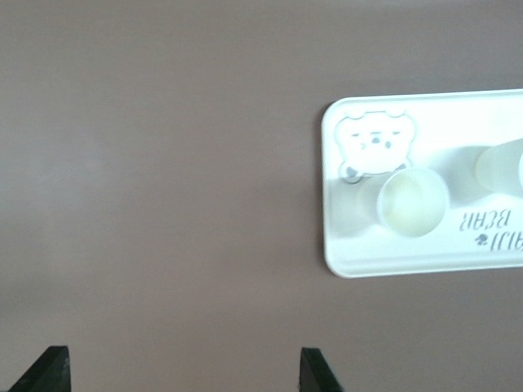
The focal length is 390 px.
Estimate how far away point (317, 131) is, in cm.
48.3
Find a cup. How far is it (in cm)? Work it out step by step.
Location: (501, 168)
Edge pixels: (501, 144), (501, 192)
Size in pixels = 192 - 144 = 48 px
Physical size ≈ 5.5 cm
Depth = focal length × physical size / size in pixels = 390 × 5.5 / 48 = 44.7 cm
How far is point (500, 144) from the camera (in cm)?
48.7
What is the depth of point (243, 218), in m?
0.49
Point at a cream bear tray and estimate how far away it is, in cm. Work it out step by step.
Location: (378, 137)
Edge pixels: (423, 95), (431, 271)
Size in pixels = √((431 - 423)² + (271 - 95)²) = 176 px
Physical size ≈ 22.2 cm
Depth = focal length × physical size / size in pixels = 390 × 22.2 / 176 = 49.2 cm
